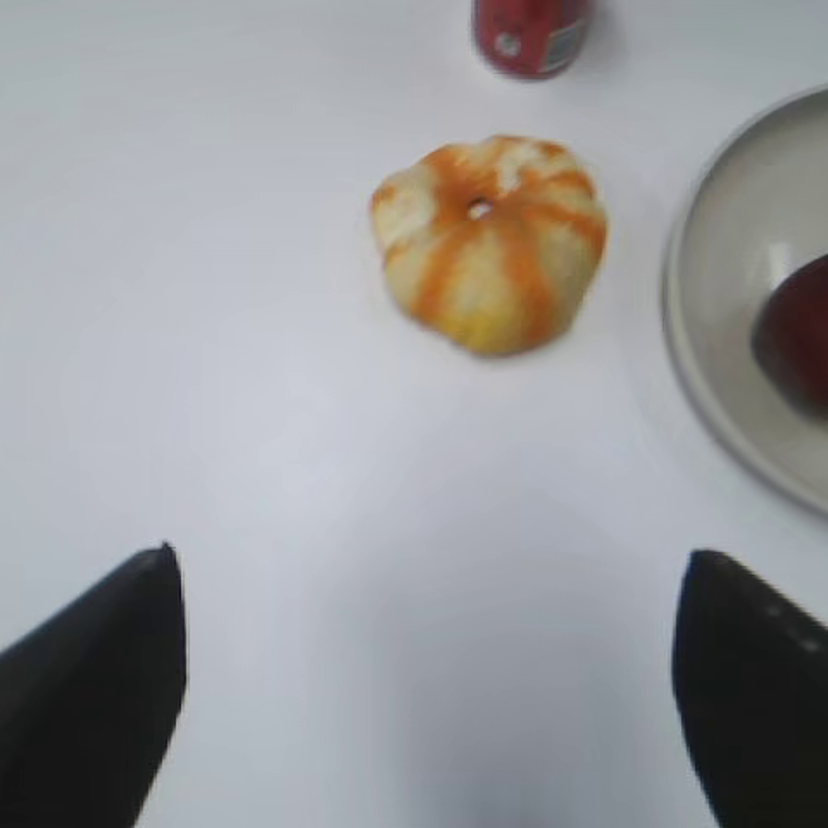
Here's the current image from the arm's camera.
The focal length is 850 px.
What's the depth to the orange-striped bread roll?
35.0 cm from the camera.
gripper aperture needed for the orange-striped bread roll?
Somewhere near 9.5 cm.
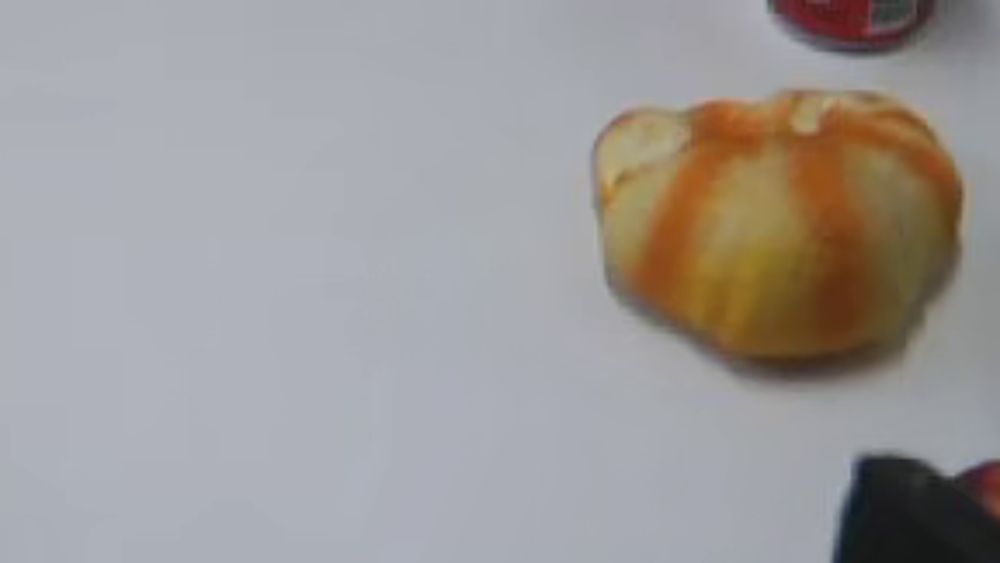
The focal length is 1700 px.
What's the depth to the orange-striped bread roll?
44.4 cm from the camera.
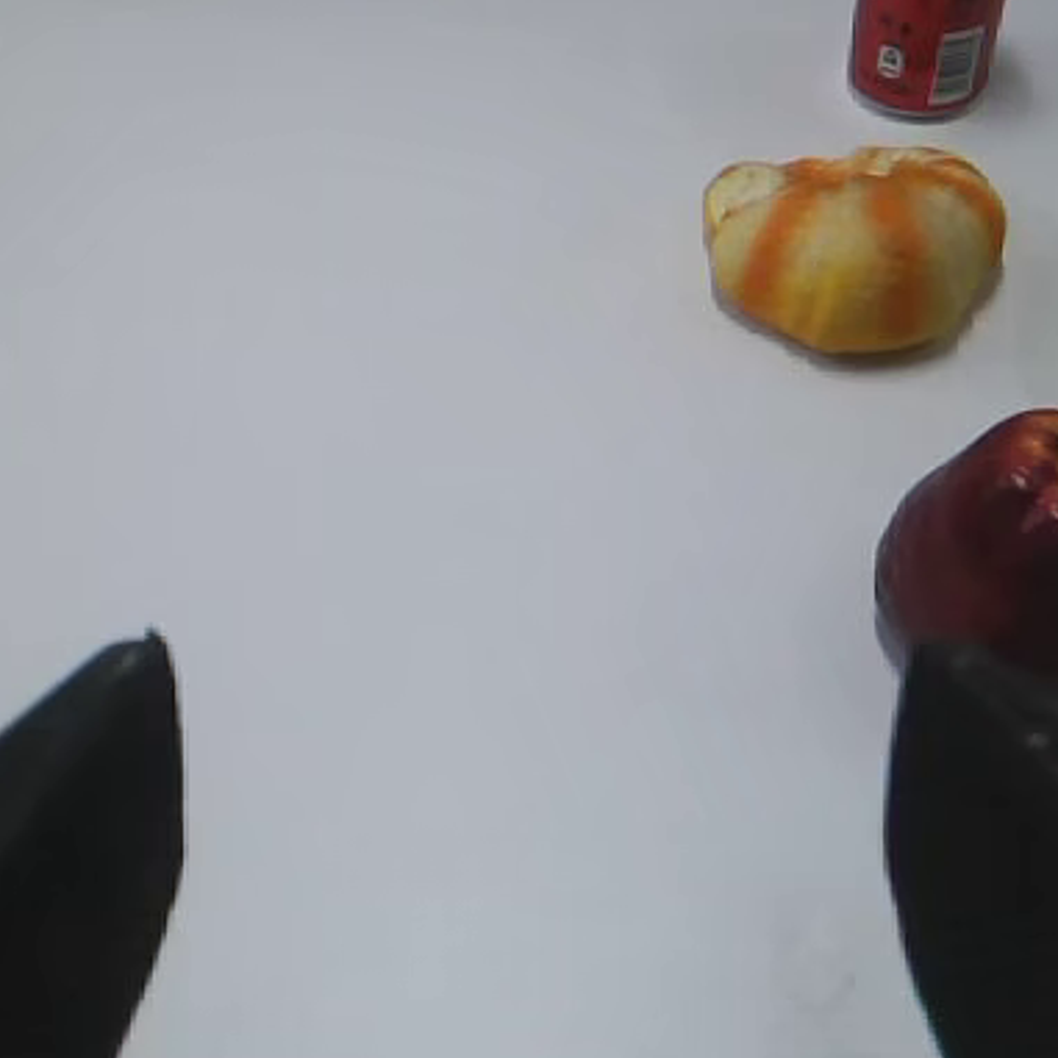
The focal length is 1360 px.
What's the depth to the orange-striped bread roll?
43.3 cm from the camera.
